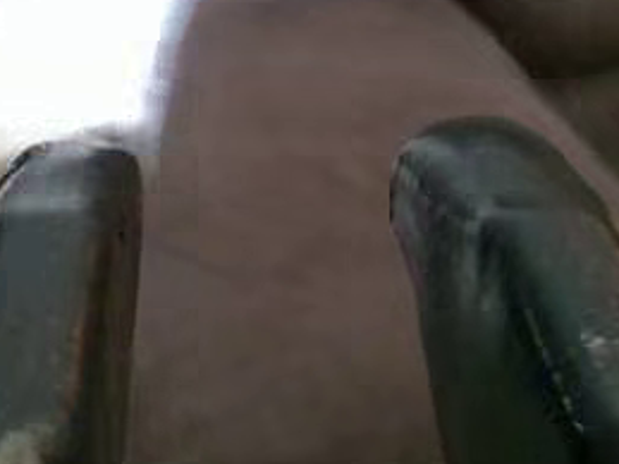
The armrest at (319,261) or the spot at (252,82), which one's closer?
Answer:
armrest at (319,261)
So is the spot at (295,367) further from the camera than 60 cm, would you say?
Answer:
no
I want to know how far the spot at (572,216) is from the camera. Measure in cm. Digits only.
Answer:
7.7
